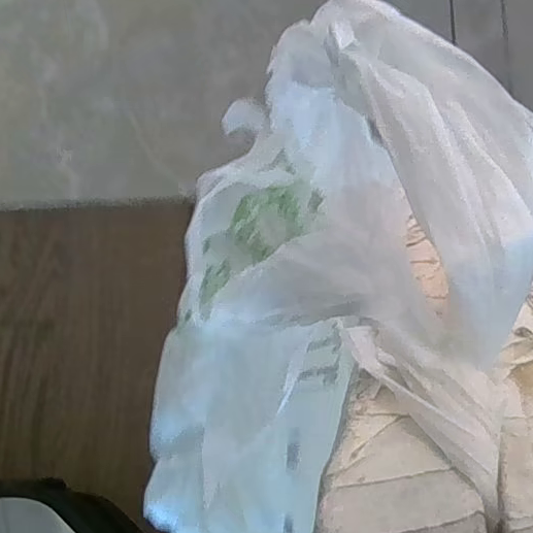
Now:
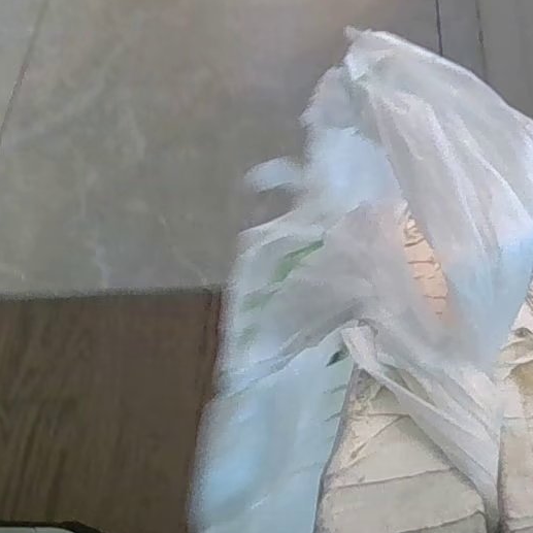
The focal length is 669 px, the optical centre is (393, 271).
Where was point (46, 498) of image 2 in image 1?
[30, 424]
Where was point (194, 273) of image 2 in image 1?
[172, 182]
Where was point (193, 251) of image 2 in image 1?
[169, 155]
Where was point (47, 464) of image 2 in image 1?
[28, 390]
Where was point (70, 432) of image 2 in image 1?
[49, 356]
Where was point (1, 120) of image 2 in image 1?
out of view
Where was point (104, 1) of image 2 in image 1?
out of view
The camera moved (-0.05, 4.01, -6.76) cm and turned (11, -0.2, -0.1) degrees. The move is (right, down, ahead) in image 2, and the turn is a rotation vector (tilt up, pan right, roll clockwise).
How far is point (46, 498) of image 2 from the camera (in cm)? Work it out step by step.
Same point in image 1: (30, 424)
Lens distortion: small
Corrected for the turn = (30, 424) rotated by (-11, 0.2, 0.1) degrees = (9, 566)
Shift in y = 566 - 498 = 68 px
Pixels from centre = 566 - 271 = 295 px
Depth = (focal length × move down - pixels from centre × move ahead) / shift = (669 × 4.01 - 295 × (-6.76)) / 68 = (2682.69 - (-1994.2)) / 68 = 4676.89 / 68 = 68.8 cm
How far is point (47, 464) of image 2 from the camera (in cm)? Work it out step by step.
Same point in image 1: (28, 390)
Lens distortion: small
Corrected for the turn = (28, 390) rotated by (-11, 0.2, 0.1) degrees = (11, 528)
Shift in y = 528 - 464 = 64 px
Pixels from centre = 528 - 271 = 257 px
Depth = (focal length × move down - pixels from centre × move ahead) / shift = (669 × 4.01 - 257 × (-6.76)) / 64 = (2682.69 - (-1737.32)) / 64 = 4420.01 / 64 = 69.1 cm
